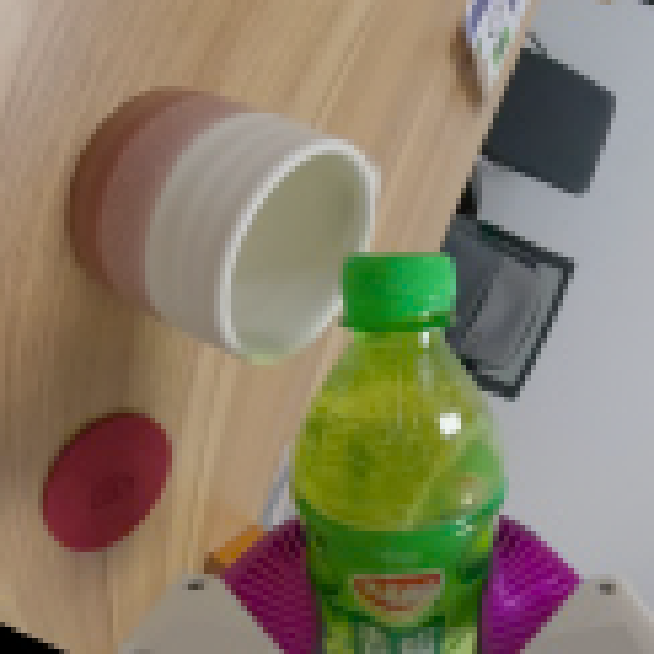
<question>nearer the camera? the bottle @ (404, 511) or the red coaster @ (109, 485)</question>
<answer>The bottle</answer>
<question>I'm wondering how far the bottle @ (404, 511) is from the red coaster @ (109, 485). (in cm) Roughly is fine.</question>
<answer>18 cm</answer>
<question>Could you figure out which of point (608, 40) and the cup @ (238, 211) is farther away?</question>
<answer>Point (608, 40)</answer>
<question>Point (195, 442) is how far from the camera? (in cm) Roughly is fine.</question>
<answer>27 cm</answer>
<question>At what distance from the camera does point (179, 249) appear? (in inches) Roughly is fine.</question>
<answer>5 in</answer>
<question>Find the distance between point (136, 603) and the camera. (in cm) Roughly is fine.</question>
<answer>27 cm</answer>
